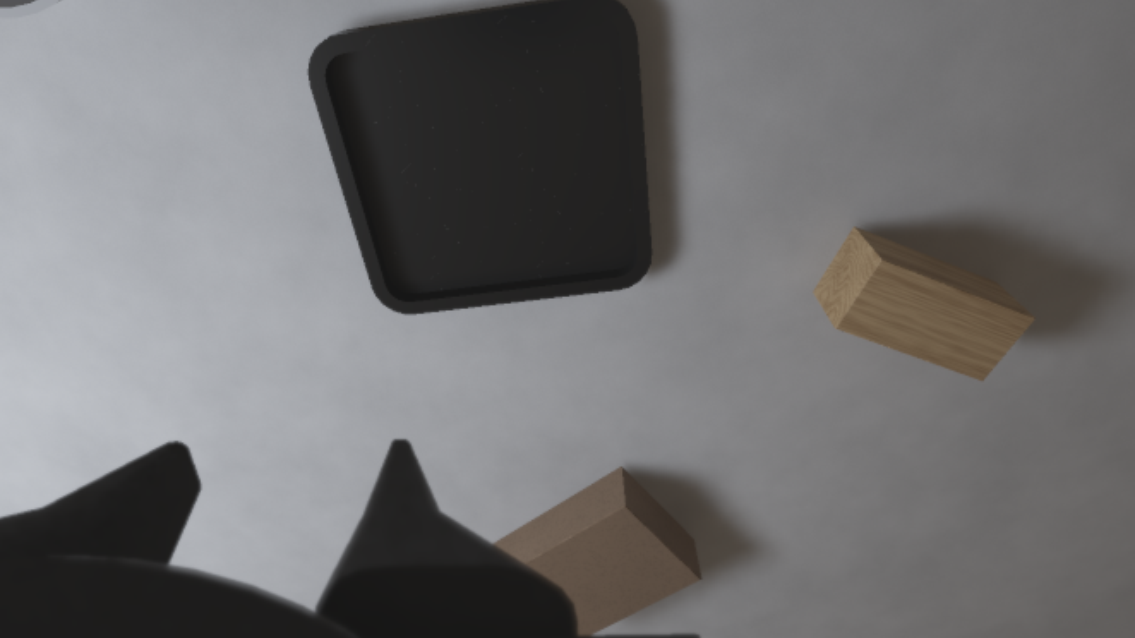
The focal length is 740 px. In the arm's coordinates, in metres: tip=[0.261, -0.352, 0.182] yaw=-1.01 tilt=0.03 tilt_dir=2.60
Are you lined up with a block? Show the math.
Block: at (919, 306)
Spot straight below the gripper: (465, 101)
Gap right in the image ≈ 0.205 m
Gap up in the image ≈ -0.080 m
Image right, in the arm's axes = (cos(yaw), sin(yaw)) = (cos(-1.01), sin(-1.01)) = (0.532, -0.847)
Image up, in the arm's axes = (-sin(yaw), cos(yaw)) = (0.847, 0.532)
Move = gap right * image right + gap up * image up = 0.205 * (0.532, -0.847) + (-0.080) * (0.847, 0.532) = (0.041, -0.216) m
Target = tip + move = (0.261, -0.352) + (0.041, -0.216) = (0.302, -0.568) m
Length of the move = sqrt(0.041^2 + (-0.216)^2) = 0.220 m
Lined up (within 0.02 m)? 0.220 >= 0.02, so no
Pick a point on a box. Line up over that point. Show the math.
Box: at (607, 551)
Spot straight below the gripper: (465, 101)
Gap right in the image ≈ 0.069 m
Gap up in the image ≈ -0.244 m
Image right, in the arm's axes = (cos(yaw), sin(yaw)) = (cos(-1.01), sin(-1.01)) = (0.532, -0.847)
Image up, in the arm's axes = (-sin(yaw), cos(yaw)) = (0.847, 0.532)
Move = gap right * image right + gap up * image up = 0.069 * (0.532, -0.847) + (-0.244) * (0.847, 0.532) = (-0.170, -0.188) m
Target = tip + move = (0.261, -0.352) + (-0.170, -0.188) = (0.091, -0.540) m
Length of the move = sqrt((-0.170)^2 + (-0.188)^2) = 0.253 m
Lined up to begin with (within 0.02 m)? 0.253 >= 0.02, so no
